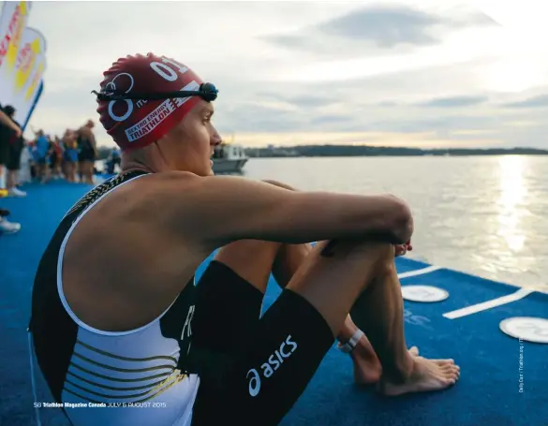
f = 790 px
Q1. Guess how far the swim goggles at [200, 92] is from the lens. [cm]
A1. 146.8 centimeters

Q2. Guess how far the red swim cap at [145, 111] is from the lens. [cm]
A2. 143.2 centimeters

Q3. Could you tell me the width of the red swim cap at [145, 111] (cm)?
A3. 18.5 centimeters

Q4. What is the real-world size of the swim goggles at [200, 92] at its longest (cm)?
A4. 23.6 centimeters

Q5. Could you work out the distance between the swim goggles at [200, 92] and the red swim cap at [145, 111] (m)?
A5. 0.111 meters

